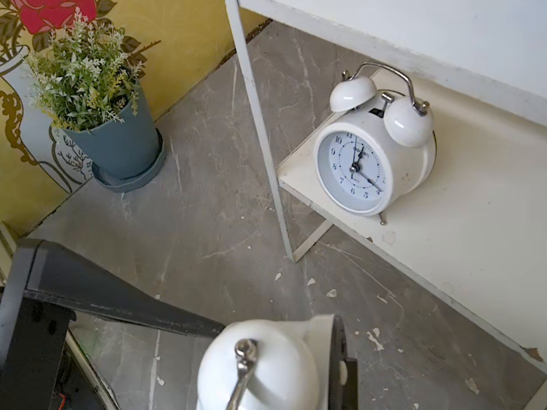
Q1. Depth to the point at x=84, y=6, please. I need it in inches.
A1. 24.7 in

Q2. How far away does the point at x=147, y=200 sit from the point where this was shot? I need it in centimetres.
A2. 63.5 cm

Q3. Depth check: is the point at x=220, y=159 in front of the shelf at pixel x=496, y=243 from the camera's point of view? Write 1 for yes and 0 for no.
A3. 0

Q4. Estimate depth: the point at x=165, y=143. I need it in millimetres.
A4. 700 mm

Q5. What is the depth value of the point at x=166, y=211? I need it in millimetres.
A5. 616 mm

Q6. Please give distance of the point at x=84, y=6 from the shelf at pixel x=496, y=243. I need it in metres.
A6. 0.637 m

